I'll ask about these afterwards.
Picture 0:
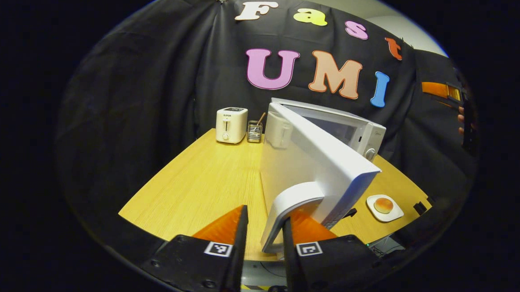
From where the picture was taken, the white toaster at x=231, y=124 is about 58.6 cm away.
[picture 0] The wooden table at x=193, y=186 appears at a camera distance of 34.3 cm.
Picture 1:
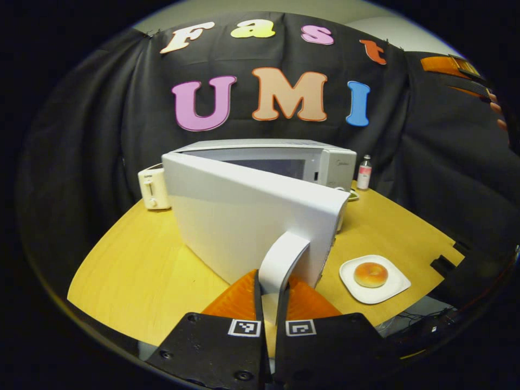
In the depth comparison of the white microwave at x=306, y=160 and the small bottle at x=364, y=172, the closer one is the white microwave.
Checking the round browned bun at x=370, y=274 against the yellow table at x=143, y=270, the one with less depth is the round browned bun.
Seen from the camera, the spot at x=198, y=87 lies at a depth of 59.2 cm.
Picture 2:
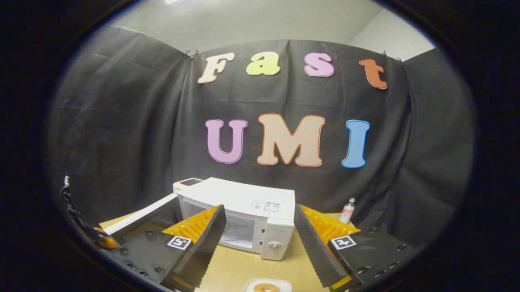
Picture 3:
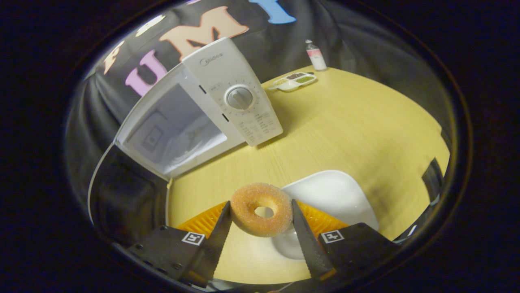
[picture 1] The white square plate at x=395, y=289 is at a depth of 19.9 cm.
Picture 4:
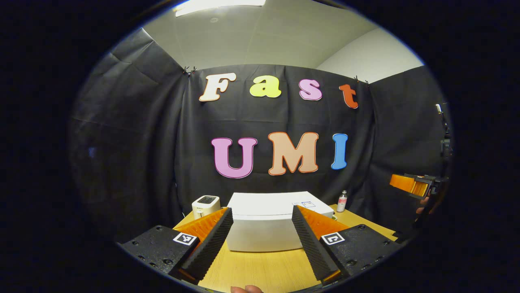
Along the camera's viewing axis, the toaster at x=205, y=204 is 57.8 cm out.
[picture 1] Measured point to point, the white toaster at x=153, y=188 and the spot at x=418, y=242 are 86.4 cm apart.
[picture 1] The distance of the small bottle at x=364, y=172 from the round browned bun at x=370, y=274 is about 58.8 cm.
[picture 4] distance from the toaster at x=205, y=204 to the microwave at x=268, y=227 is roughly 38.6 cm
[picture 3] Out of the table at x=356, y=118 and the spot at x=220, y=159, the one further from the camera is the spot at x=220, y=159.
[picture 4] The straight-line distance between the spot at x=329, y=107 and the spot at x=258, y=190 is 84.8 cm.
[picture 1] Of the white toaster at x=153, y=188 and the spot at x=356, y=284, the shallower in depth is the spot at x=356, y=284.
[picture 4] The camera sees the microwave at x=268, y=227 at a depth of 34.5 cm.
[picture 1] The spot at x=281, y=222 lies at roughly 12.7 cm from the camera.
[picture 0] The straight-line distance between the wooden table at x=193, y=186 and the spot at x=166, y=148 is 44.8 cm.
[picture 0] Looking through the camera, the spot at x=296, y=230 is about 8.7 cm away.
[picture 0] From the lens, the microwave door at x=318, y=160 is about 12.1 cm away.
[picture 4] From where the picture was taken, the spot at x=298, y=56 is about 154.9 cm away.
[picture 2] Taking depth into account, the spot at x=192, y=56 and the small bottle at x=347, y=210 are 169.1 cm apart.
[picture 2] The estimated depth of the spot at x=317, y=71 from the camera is 72.6 cm.
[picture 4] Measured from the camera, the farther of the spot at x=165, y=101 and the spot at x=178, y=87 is the spot at x=178, y=87.
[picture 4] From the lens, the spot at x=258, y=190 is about 78.1 cm away.
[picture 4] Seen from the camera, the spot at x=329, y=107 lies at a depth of 82.6 cm.
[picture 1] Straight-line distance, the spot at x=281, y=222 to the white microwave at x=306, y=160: 27.3 cm.
